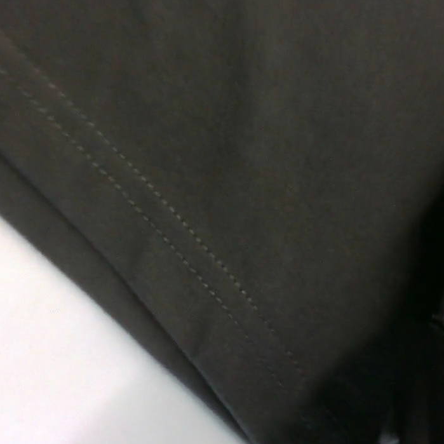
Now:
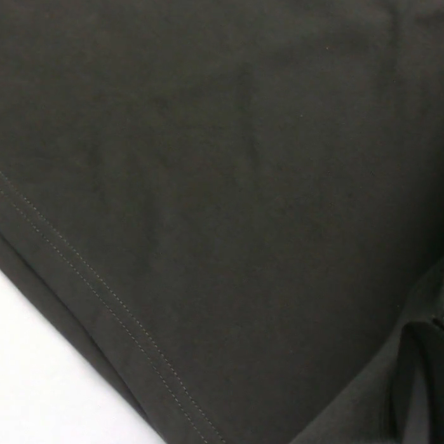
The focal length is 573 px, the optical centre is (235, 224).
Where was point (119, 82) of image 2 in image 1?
out of view
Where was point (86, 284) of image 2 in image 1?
[119, 187]
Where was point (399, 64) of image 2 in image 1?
out of view
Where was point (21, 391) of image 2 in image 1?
[11, 386]
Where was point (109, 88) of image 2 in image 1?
out of view
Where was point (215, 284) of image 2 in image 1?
[367, 190]
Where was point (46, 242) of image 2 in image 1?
[30, 100]
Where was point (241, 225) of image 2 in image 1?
[420, 75]
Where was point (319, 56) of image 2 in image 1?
out of view
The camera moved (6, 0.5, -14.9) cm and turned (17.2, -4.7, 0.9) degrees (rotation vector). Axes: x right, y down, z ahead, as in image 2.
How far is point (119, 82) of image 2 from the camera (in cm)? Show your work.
In image 1: out of view, so can't triangulate
Estimated depth ≈ 32.7 cm
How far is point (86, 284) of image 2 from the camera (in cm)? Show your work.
In image 1: (119, 187)
Lens distortion: small
Corrected for the turn = (119, 187) rotated by (-17.2, 4.7, -0.9) degrees = (166, 363)
Parallax in x = 166 − 86 = 80 px
Pixels from centre = 166 − 235 = -69 px
Depth = (focal length × move right − pixels from centre × move ahead) / parallax = (573 × 6 − (-69) × (-14.9)) / 80 = (3438 − 1028.1) / 80 = 2409.9 / 80 = 30.1 cm
